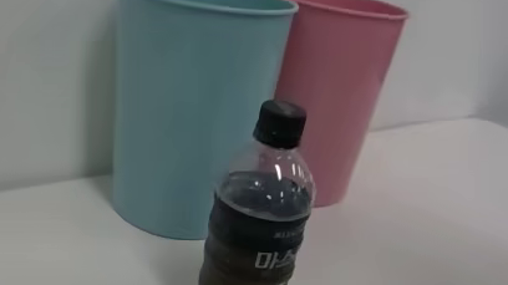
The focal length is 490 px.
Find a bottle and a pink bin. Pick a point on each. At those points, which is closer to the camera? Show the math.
Bottle: at (258, 223), depth ≈ 31.4 cm
Pink bin: at (334, 57), depth ≈ 47.9 cm
Compare the depths: 31.4 < 47.9
Closer: bottle
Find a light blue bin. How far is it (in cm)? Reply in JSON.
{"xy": [189, 77], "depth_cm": 40.1}
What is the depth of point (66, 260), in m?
0.437
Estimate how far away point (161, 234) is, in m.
0.486
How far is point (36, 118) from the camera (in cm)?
50.8
